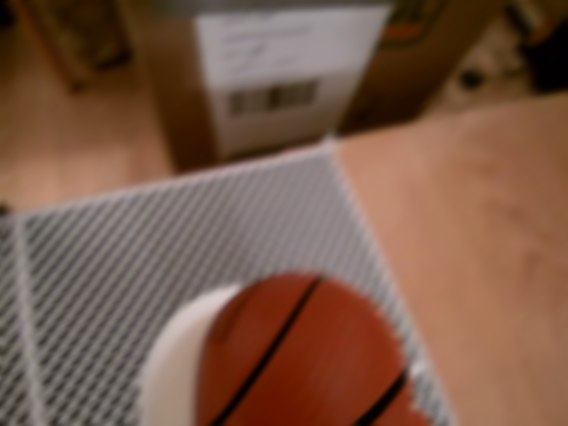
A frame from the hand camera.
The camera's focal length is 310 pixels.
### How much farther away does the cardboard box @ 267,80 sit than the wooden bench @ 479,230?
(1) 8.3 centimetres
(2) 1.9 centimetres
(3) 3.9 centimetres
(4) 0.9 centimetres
1

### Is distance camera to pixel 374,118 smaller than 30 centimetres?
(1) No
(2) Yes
1

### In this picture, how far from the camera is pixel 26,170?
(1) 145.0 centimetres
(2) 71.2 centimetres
2

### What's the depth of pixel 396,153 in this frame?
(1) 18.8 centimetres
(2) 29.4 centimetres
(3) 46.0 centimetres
2

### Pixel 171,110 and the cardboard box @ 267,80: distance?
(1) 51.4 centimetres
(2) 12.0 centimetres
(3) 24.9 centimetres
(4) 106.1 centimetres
2

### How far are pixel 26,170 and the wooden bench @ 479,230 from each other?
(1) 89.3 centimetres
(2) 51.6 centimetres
1

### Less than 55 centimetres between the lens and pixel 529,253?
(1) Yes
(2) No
1

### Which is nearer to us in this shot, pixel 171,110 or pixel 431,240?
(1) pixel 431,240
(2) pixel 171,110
1

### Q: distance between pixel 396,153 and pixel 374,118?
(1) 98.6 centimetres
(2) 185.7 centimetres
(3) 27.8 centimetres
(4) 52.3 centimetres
3

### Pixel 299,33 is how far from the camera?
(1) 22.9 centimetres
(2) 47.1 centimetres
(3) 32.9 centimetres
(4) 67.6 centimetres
3

